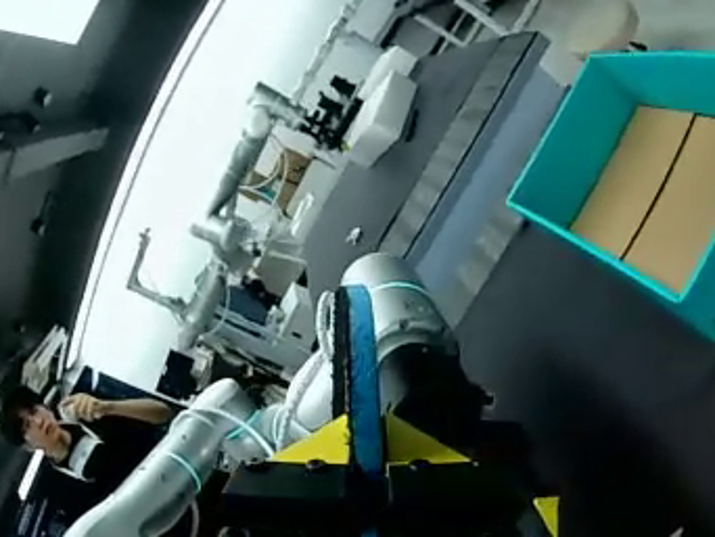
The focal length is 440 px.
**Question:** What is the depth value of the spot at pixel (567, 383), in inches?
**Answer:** 22.2

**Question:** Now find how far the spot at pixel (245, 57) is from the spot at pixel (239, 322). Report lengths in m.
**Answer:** 3.284

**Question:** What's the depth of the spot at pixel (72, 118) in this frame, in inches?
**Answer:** 144.9

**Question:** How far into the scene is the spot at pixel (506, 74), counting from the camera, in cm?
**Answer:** 117.2

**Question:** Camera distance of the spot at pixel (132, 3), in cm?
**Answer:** 358.2

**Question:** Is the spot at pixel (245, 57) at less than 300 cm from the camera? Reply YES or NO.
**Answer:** NO.

